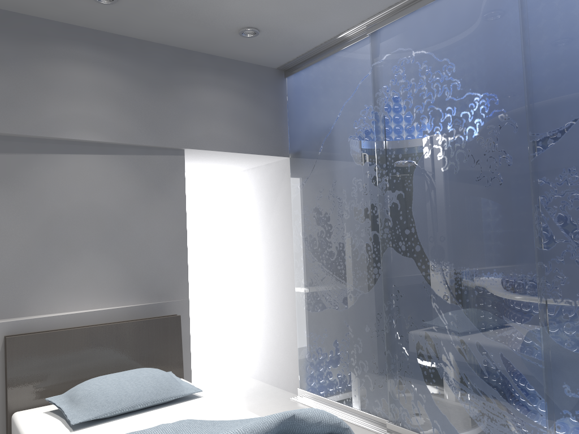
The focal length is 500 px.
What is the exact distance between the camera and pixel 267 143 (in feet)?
13.5

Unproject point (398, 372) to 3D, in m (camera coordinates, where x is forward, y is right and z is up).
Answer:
(3.22, 0.70, -1.00)

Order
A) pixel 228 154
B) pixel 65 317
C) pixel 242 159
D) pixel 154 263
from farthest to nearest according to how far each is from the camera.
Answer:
1. pixel 242 159
2. pixel 228 154
3. pixel 154 263
4. pixel 65 317

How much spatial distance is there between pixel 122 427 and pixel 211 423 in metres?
0.46

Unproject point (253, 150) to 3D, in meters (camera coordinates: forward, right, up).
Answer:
(4.04, -0.29, 0.54)

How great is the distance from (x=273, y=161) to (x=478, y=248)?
2.15 meters

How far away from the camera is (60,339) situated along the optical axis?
9.63ft

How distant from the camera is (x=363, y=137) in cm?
350

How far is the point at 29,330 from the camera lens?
9.61ft

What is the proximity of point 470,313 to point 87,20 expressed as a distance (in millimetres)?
2939

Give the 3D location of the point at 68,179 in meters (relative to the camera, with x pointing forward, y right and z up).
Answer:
(3.22, -1.42, 0.24)

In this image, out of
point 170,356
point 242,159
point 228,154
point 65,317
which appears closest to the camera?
point 65,317

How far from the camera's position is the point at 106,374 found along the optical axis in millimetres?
2796

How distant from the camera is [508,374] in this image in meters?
2.61

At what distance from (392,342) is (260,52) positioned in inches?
92.3

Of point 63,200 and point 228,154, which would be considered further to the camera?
point 228,154

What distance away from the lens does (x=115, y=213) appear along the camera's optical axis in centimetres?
338

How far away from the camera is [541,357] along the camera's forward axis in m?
2.46

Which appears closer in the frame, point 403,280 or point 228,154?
point 403,280

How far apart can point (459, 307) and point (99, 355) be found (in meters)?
2.15

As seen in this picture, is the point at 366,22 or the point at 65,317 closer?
the point at 65,317

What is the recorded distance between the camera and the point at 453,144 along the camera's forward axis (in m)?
2.88

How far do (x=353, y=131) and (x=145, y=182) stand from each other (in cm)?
151
